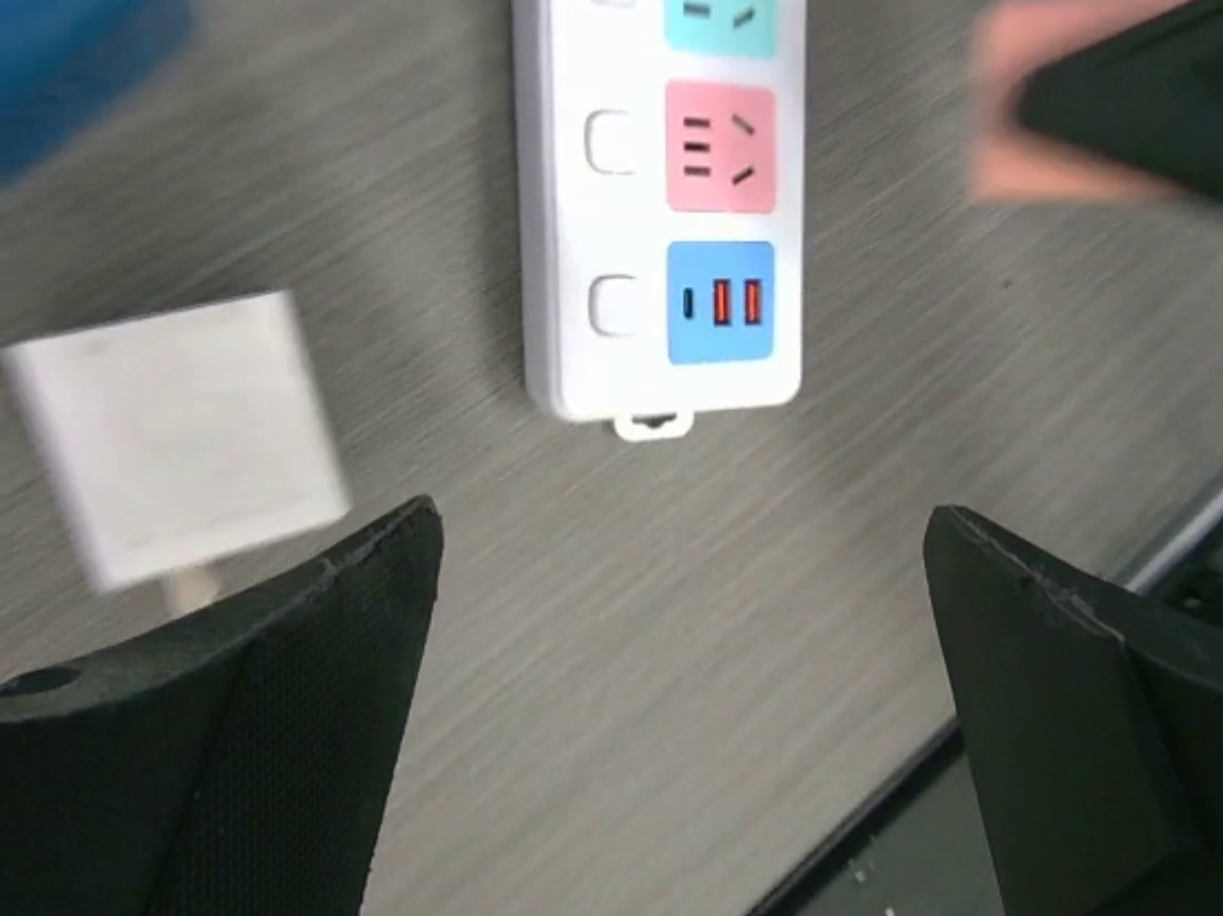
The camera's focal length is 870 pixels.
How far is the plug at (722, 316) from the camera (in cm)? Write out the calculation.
Physical span ≈ 3.5 cm
Edge pixels: (722, 242), (722, 361)
Span in pixels = 361 - 242 = 119 px
Depth = focal length * physical span / span in pixels = 870 * 3.5 / 119 = 25.6 cm
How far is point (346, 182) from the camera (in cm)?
23.3
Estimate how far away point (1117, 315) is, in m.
0.376
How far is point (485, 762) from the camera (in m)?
0.272
